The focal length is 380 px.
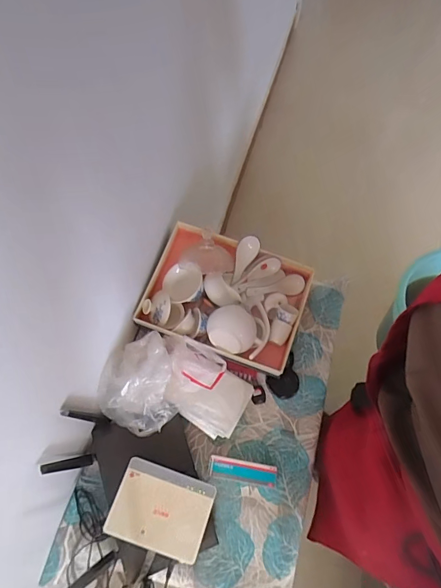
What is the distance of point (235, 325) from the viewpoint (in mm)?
640

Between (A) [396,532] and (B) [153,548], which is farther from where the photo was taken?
(B) [153,548]

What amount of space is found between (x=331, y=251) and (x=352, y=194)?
42.5 centimetres

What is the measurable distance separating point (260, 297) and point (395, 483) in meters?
0.39

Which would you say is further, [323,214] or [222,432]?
[323,214]

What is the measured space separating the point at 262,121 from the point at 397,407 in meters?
1.65

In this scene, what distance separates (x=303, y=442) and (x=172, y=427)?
0.752ft

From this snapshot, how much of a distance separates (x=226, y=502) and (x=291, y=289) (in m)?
0.39

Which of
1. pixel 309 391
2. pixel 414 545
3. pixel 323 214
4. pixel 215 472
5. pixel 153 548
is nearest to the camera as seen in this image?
pixel 414 545

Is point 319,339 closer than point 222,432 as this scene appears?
No

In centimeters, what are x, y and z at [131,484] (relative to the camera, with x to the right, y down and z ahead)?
(-13.4, 28.8, 57.0)

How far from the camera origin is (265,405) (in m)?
0.68

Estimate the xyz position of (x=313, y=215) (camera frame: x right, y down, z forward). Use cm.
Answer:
(53.0, -44.3, 214.0)

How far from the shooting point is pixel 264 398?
685 millimetres

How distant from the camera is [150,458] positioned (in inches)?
24.31

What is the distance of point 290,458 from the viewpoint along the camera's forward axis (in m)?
0.65

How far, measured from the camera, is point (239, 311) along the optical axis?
0.65 m

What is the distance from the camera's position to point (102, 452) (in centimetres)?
62.2

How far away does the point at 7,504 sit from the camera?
1297 mm

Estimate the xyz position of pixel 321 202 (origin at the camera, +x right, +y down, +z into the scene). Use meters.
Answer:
(0.579, -0.523, 2.156)

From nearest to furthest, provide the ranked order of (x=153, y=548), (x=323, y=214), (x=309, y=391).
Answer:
(x=153, y=548), (x=309, y=391), (x=323, y=214)

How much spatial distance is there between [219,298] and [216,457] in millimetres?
268

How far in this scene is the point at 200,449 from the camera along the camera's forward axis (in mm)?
654
